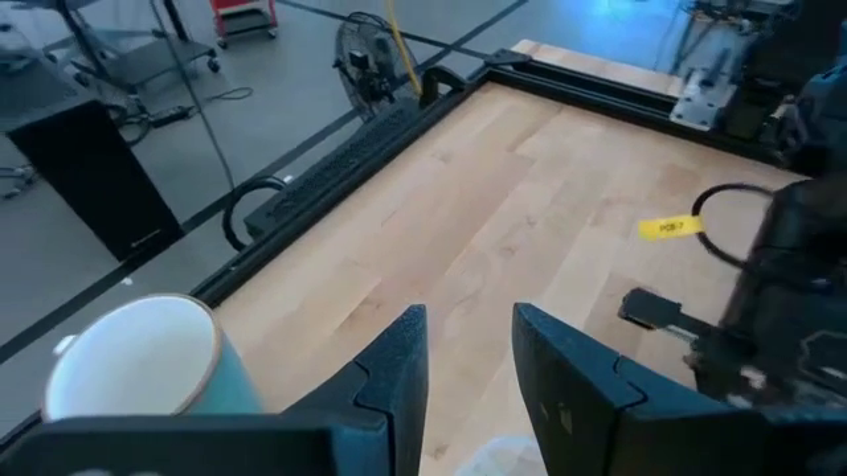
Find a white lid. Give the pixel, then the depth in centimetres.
(134, 364), 25.0 centimetres
